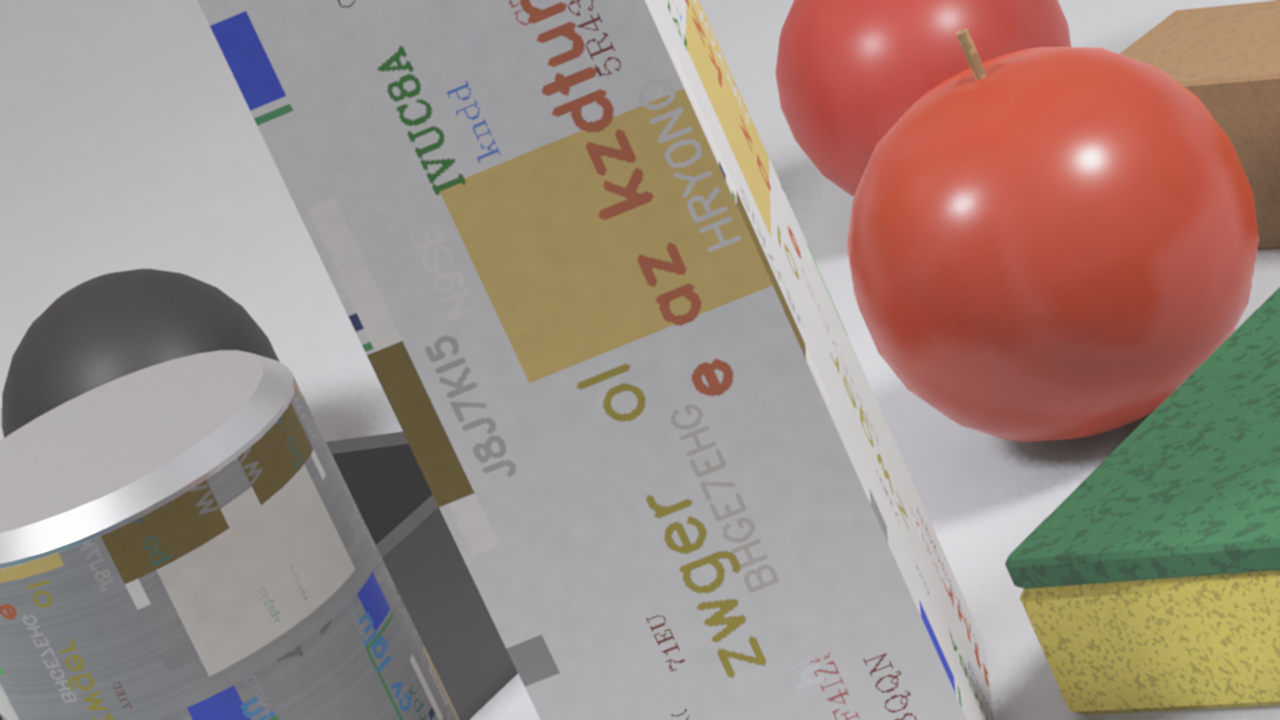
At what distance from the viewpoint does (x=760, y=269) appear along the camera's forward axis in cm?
87.7

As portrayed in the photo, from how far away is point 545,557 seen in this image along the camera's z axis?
2.936 ft

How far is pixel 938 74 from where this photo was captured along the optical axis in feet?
3.88

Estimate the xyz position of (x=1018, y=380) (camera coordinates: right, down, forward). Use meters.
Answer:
(0.074, 0.004, 1.018)

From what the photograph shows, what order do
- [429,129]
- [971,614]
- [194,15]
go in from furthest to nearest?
[194,15]
[971,614]
[429,129]

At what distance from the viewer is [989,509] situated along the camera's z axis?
1.04 meters

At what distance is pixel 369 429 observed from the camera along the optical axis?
1249 millimetres

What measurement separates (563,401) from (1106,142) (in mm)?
171

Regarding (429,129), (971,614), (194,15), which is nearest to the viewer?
(429,129)

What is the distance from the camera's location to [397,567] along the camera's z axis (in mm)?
1041

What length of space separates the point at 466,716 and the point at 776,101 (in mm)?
343

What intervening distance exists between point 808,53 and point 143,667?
1.096 feet

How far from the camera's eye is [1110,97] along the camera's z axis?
1020 millimetres

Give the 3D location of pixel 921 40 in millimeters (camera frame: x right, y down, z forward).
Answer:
(64, -72, 1181)

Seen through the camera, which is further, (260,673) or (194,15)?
(194,15)

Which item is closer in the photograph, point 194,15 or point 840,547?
point 840,547

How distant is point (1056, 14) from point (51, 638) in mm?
374

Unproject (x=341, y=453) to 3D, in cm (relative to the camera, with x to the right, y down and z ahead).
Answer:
(-6.3, 2.0, 110.9)

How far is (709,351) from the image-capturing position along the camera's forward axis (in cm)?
88.2

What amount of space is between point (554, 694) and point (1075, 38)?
43.5cm

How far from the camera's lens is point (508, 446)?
88.8 cm

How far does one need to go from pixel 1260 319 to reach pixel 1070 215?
0.163 ft

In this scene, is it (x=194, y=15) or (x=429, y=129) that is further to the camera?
(x=194, y=15)
